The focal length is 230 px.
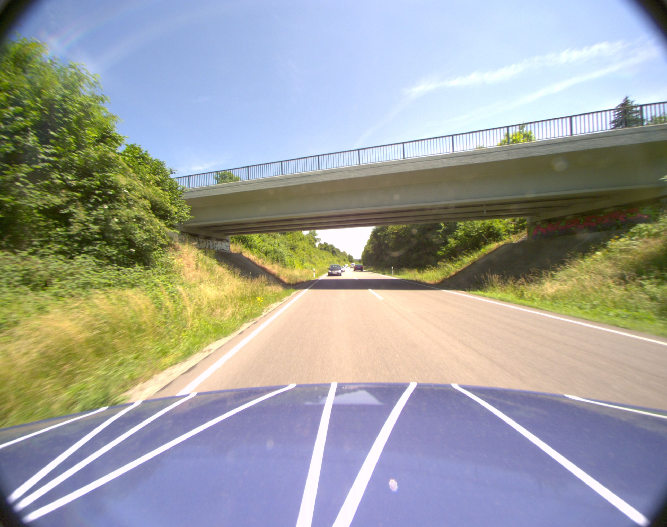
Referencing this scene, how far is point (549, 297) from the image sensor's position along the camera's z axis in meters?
8.54

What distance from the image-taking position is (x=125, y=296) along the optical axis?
24.0 ft

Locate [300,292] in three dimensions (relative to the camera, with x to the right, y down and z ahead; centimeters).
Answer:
(-203, 158, 1383)

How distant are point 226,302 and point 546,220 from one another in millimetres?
21784

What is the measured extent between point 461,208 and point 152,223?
16.9 m

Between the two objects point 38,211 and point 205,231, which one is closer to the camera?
point 38,211

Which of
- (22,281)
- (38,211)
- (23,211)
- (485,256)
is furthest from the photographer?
(485,256)

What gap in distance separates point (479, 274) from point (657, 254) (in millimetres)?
9400

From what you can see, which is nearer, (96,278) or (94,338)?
(94,338)

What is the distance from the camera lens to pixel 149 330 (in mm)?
4787

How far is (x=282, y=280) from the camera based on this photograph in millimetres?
25673

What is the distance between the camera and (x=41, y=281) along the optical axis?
6123 mm

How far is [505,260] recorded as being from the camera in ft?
56.3

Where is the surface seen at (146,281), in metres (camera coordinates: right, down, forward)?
(-7.20, 0.58, 8.93)

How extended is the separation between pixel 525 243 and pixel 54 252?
996 inches

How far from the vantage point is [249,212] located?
55.6 feet

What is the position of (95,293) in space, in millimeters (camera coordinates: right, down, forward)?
(-7288, 833, 7133)

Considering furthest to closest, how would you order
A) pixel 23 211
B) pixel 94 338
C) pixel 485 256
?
pixel 485 256 → pixel 23 211 → pixel 94 338

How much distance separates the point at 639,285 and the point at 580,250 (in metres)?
6.15

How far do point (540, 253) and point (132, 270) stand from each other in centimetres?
2169

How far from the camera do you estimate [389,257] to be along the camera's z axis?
52.6m

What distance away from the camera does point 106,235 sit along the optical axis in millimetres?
8465

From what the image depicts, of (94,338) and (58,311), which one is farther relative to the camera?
(58,311)
